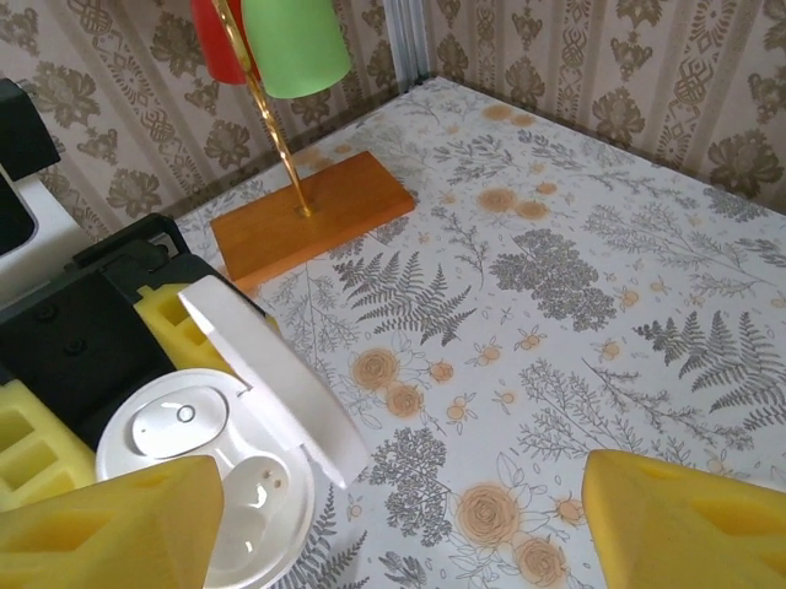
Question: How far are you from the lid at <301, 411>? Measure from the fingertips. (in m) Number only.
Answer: 0.024

